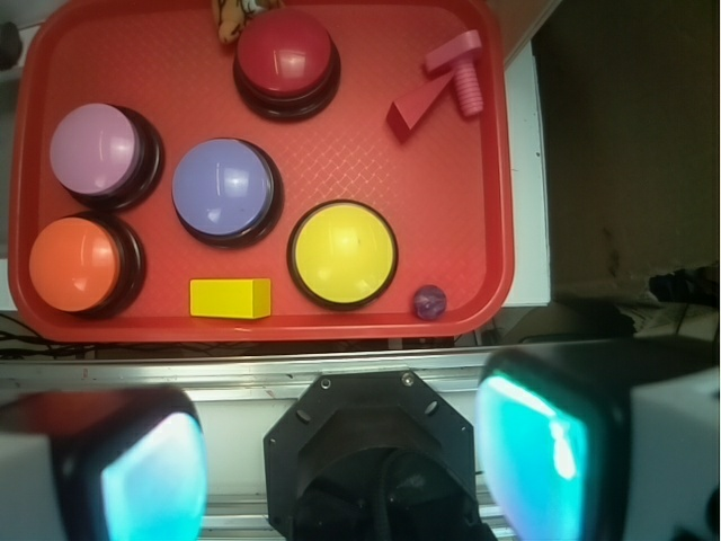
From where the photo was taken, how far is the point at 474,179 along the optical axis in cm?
30.6

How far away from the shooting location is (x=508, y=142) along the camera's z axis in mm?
292

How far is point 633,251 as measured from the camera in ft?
0.941

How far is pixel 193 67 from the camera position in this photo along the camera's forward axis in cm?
30.0

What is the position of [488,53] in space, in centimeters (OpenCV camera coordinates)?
(12.0, -18.3, 29.4)

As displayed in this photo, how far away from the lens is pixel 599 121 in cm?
30.0

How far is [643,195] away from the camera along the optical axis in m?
0.272

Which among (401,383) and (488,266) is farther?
(488,266)

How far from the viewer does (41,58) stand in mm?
288

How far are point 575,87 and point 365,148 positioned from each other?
198 mm

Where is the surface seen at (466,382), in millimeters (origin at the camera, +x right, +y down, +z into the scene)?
(98, 84, 289)

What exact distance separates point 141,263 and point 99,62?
0.180 meters

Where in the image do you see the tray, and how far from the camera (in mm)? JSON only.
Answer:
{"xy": [496, 225], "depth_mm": 295}

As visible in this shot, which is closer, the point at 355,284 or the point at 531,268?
the point at 355,284

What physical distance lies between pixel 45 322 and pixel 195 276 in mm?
123

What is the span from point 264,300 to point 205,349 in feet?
0.203

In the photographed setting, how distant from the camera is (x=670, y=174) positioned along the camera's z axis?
24.8 cm
